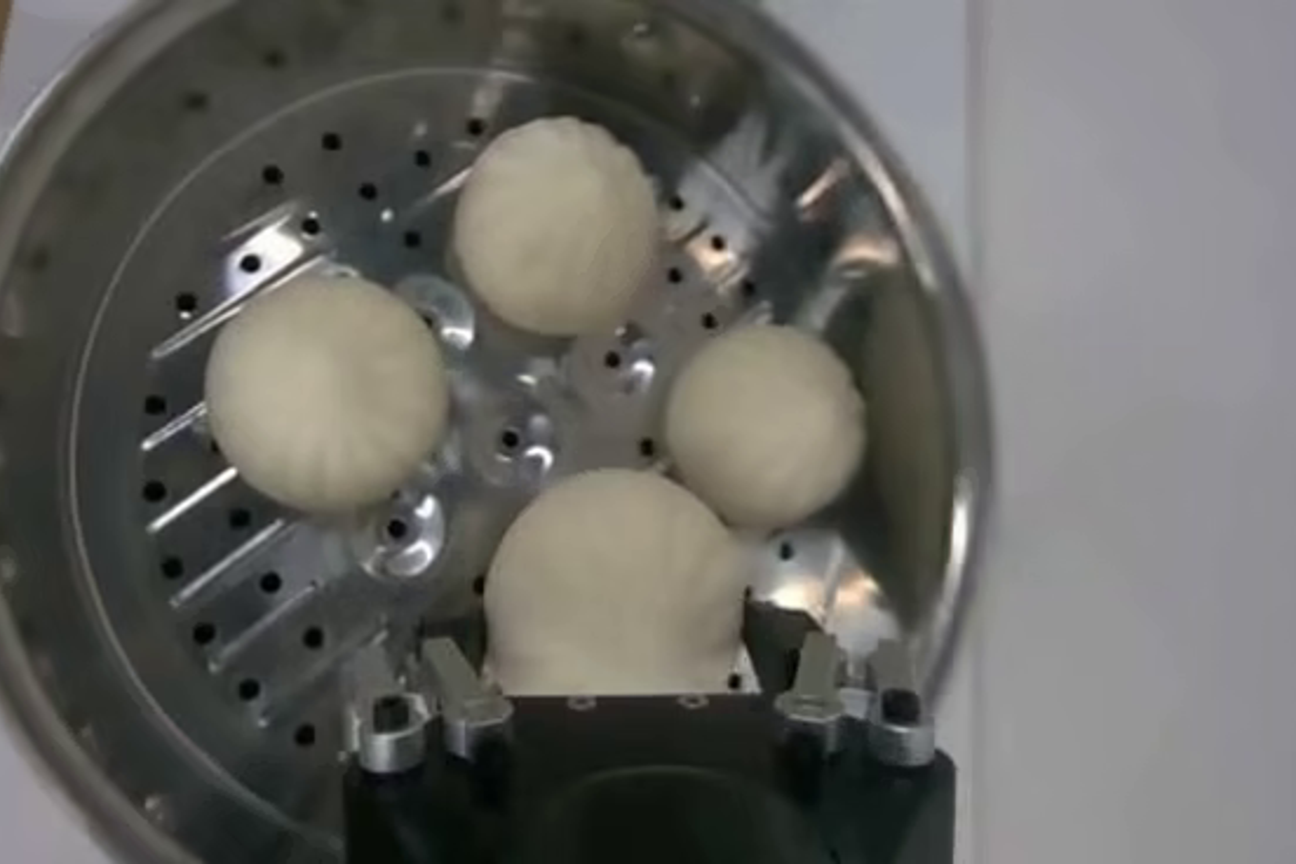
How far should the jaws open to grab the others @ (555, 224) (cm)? 6.9
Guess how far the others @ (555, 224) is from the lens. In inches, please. 9.8
